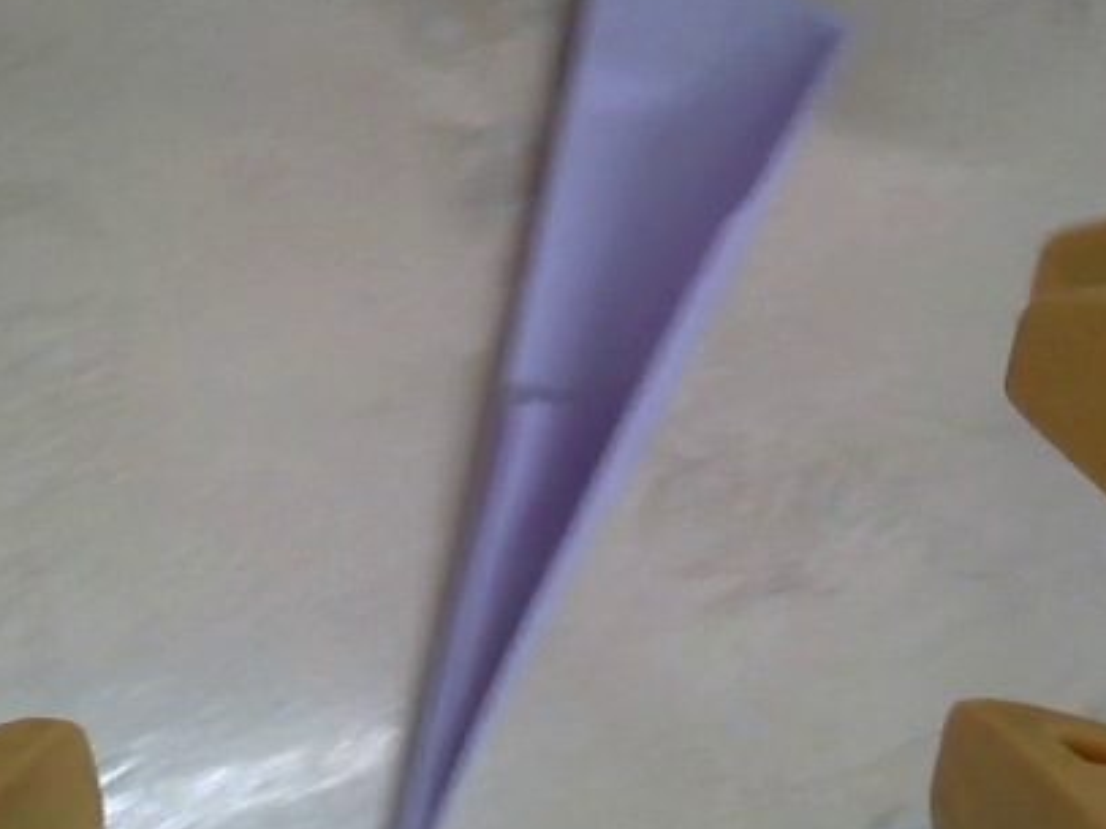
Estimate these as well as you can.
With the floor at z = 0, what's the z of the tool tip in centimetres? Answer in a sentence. The drop is 8.9 centimetres.
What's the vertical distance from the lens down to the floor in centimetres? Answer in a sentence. The camera is at 16.0 centimetres.
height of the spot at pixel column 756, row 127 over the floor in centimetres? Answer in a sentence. It's 0.0 centimetres up.
